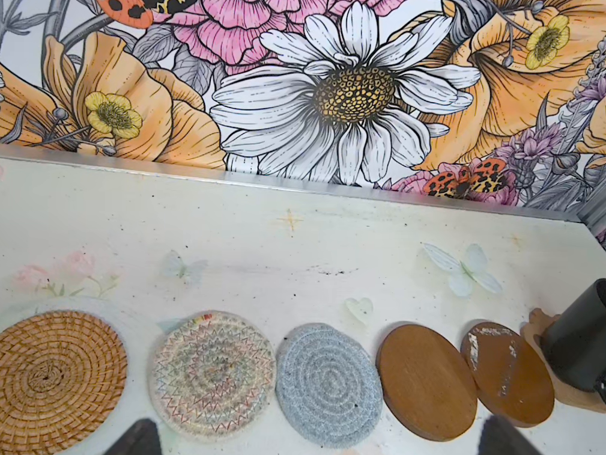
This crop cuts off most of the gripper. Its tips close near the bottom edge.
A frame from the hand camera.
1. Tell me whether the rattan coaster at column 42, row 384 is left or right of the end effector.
left
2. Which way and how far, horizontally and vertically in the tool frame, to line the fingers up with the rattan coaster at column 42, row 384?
left: 20.8 cm / down: 15.8 cm
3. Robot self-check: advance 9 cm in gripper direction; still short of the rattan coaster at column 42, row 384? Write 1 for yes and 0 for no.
1
